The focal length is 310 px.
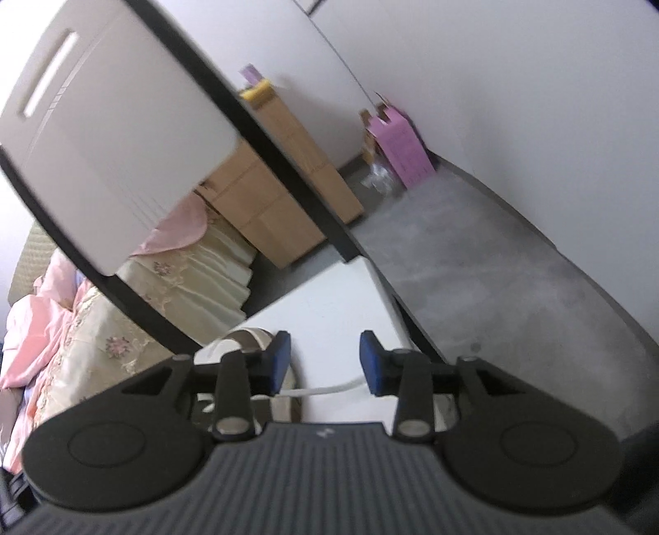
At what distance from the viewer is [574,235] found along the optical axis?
1.380 feet

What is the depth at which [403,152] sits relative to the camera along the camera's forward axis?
1018mm

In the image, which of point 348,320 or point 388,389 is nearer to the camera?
point 388,389

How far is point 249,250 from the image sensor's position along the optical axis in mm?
1243

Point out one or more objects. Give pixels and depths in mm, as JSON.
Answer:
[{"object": "tan cardboard box", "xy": [280, 205], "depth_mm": 1043}]

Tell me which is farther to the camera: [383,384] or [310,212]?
[310,212]

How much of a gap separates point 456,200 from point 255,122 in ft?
2.711

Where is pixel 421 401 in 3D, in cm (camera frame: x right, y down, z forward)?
(2.3, 3.2, 6.5)

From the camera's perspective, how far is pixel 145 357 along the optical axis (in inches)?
21.74

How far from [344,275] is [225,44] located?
1.254 metres

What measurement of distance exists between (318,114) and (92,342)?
49.56 inches

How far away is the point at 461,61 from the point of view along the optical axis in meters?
0.423

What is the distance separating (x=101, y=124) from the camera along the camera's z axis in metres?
0.265

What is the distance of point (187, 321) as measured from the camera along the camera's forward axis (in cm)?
74.7

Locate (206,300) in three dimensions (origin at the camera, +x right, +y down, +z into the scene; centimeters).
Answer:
(-33.5, 10.2, 83.5)

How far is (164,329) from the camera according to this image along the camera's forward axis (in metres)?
0.437

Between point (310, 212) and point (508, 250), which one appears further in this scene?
point (508, 250)

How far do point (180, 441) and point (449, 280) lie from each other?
802 mm
